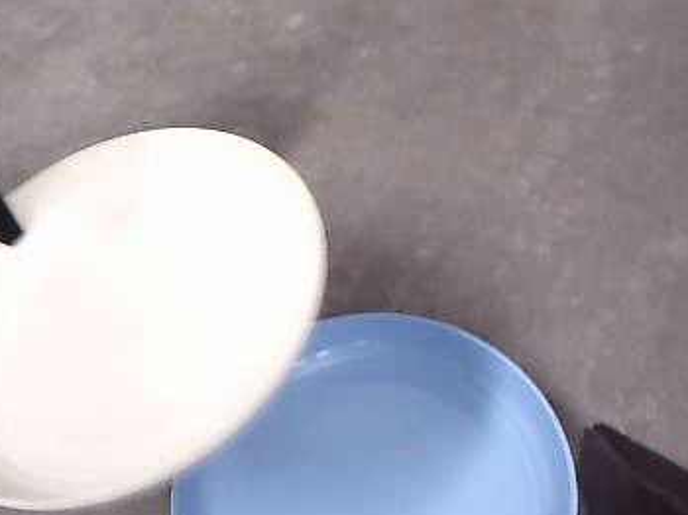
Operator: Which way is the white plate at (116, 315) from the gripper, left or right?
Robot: left
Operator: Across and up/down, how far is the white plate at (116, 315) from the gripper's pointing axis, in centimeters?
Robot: left by 6.5 cm / down by 11.1 cm
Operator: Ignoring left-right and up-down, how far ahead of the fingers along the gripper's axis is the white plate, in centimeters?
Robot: 27.2 cm
